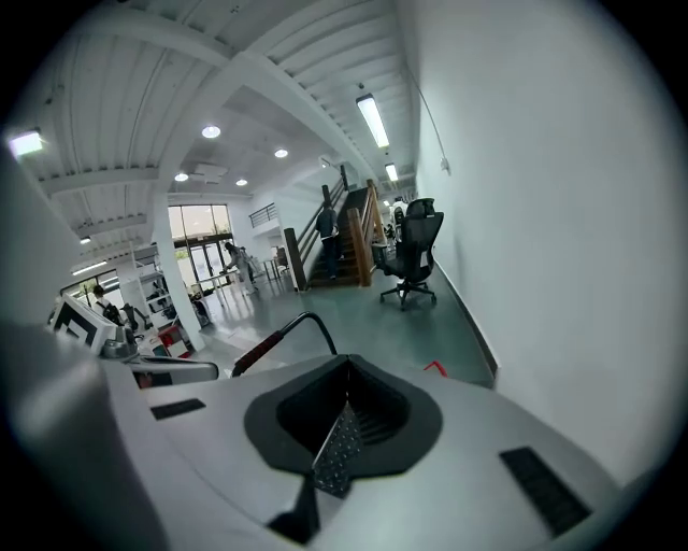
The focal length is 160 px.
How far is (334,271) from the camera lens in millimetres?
3176

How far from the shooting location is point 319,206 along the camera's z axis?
4086 millimetres

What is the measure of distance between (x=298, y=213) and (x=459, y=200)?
303.9 centimetres

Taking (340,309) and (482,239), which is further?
(340,309)

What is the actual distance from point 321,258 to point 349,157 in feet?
7.12

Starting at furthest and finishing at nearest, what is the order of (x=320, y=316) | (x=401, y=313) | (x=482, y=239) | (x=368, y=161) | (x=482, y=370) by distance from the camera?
(x=368, y=161), (x=320, y=316), (x=401, y=313), (x=482, y=239), (x=482, y=370)

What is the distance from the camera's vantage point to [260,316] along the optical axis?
7.416 feet

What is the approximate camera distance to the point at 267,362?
127.7 cm

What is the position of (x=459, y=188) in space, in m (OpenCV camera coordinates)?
(0.852, -0.656, 1.001)

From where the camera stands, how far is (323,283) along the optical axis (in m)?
3.14

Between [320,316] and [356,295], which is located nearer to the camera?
[320,316]

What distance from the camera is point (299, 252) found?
3166 millimetres

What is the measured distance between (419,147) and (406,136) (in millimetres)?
650

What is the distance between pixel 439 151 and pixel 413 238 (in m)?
0.90

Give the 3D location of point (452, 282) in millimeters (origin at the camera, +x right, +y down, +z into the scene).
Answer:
(1245, 74, 1732)

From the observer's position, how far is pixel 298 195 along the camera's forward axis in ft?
11.02

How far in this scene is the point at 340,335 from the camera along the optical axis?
144.9 cm

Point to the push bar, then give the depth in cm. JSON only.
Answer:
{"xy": [262, 347], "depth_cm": 46.7}
